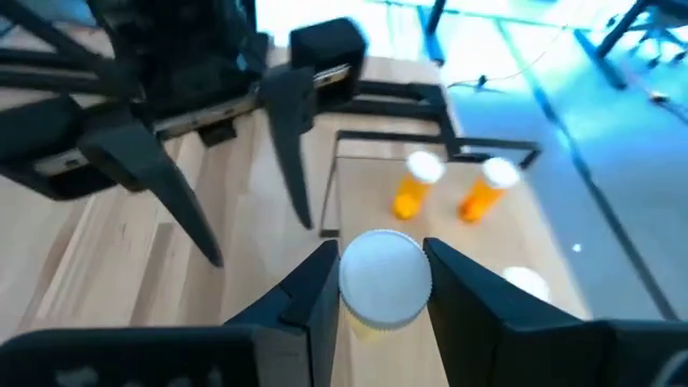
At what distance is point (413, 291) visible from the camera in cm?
9.0

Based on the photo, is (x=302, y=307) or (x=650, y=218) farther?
(x=650, y=218)

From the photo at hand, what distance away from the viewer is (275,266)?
1.363 ft

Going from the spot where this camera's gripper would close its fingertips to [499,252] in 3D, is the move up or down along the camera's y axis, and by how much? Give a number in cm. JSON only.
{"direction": "down", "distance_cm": 3.2}

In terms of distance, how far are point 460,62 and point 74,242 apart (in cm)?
240.3

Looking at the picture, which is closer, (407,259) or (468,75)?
(407,259)

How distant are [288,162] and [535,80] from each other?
8.765 feet

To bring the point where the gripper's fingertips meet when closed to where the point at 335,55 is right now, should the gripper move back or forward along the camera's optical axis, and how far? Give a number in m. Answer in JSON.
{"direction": "forward", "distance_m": 0.083}

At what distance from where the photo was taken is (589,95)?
7.787ft

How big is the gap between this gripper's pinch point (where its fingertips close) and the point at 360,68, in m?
0.134

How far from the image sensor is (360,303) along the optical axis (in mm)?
88

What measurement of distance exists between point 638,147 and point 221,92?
8.714ft

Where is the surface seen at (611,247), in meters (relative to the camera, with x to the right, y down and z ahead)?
(1.221, 0.251, 1.615)

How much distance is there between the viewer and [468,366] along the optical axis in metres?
0.072

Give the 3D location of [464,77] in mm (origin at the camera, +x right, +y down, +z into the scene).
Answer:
(739, -751, 2240)

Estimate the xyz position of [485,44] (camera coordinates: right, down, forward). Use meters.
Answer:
(0.989, -1.098, 2.538)

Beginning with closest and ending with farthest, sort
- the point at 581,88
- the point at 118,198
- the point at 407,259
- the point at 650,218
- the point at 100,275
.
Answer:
the point at 407,259
the point at 100,275
the point at 118,198
the point at 650,218
the point at 581,88

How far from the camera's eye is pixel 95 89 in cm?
51.9

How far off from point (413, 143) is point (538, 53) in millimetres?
2599

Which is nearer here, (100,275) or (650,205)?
(100,275)

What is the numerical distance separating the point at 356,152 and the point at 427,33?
2253 mm

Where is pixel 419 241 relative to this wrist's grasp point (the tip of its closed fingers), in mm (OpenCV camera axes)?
(48, 21, 185)

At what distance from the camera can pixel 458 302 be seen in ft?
0.247

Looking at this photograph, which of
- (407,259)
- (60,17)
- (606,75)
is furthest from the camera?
(606,75)

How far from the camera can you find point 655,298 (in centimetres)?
148.7

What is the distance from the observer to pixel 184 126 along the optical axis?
0.586 feet

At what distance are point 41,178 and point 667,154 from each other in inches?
112.76
